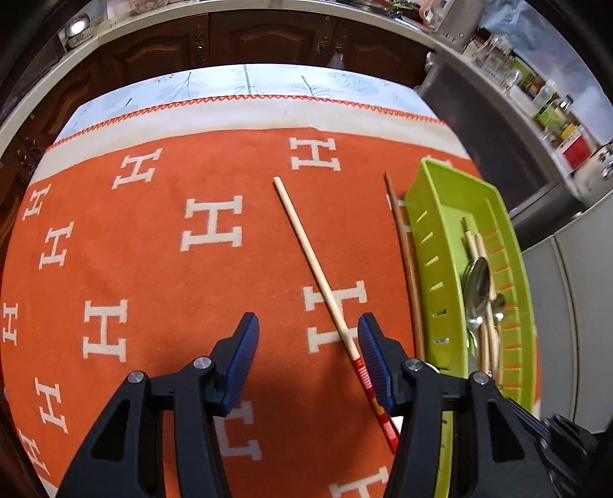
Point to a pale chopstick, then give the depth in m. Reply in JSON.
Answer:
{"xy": [315, 267], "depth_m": 0.160}

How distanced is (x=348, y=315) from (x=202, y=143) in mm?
198

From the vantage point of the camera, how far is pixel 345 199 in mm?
191

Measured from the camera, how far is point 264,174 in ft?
0.610

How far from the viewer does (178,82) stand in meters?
0.237

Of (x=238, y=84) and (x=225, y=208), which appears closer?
(x=225, y=208)

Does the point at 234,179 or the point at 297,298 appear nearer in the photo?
the point at 297,298

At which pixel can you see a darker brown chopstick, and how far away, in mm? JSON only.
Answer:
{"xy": [405, 252], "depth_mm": 179}

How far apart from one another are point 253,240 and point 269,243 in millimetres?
12

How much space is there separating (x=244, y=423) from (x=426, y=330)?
14.5 cm

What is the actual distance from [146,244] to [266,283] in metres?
0.096

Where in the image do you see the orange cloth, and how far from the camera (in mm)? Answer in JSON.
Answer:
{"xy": [153, 268], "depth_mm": 141}

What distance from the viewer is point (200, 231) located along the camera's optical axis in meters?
0.158

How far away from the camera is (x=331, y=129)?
0.225m

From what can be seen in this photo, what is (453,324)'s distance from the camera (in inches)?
5.04

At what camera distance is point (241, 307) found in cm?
14.5

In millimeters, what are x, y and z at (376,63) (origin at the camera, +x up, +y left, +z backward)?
(654, -237, -556)

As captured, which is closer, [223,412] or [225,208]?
[223,412]

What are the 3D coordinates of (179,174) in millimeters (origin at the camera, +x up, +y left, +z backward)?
(73, 108, -172)

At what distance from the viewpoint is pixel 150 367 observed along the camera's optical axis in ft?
0.385
